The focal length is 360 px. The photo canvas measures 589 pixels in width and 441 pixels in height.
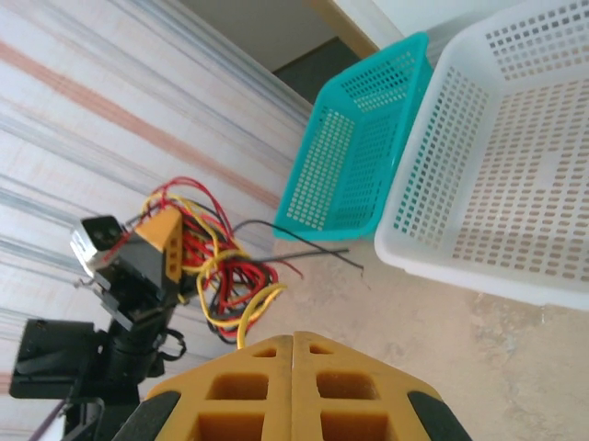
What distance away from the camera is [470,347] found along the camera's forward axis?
421mm

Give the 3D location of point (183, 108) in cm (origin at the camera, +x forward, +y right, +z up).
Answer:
(78.7, -23.7, 23.9)

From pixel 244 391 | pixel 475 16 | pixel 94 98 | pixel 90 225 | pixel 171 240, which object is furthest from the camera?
pixel 94 98

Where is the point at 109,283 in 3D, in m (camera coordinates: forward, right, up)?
(0.324, -0.164, -0.059)

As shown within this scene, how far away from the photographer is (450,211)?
19.57 inches

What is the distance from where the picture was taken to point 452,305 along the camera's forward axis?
46.0 cm

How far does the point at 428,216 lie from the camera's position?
0.48 metres

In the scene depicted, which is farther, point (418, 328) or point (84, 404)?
point (418, 328)

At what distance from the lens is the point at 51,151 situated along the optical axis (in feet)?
2.15

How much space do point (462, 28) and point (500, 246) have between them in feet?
1.39

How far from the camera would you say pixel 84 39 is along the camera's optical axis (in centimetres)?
67.7

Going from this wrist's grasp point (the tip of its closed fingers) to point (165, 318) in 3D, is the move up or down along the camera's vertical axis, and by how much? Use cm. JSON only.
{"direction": "down", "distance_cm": 6.5}

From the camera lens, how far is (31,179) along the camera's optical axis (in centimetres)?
64.1

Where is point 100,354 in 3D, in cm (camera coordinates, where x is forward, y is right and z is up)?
(36.2, -19.3, -13.7)

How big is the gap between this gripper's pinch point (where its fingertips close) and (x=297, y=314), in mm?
607

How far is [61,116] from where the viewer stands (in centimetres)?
66.3

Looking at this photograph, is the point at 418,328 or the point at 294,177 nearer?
the point at 418,328

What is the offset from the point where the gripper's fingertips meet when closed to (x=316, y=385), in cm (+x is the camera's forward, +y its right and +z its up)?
(-2.7, 0.4, 0.3)

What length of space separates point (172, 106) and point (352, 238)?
51.5 cm

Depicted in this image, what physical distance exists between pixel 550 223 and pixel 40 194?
30.97 inches

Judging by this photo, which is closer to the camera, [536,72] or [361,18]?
[536,72]

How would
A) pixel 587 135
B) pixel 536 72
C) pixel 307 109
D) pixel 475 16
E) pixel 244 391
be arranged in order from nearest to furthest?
pixel 244 391
pixel 587 135
pixel 536 72
pixel 475 16
pixel 307 109

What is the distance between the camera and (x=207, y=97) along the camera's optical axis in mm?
815

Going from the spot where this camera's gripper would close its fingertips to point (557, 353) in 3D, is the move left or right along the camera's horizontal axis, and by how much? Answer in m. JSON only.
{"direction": "right", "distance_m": 0.262}

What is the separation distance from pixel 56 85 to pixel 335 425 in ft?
2.59

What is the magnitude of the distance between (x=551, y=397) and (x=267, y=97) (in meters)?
0.79

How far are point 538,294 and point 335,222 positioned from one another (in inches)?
16.67
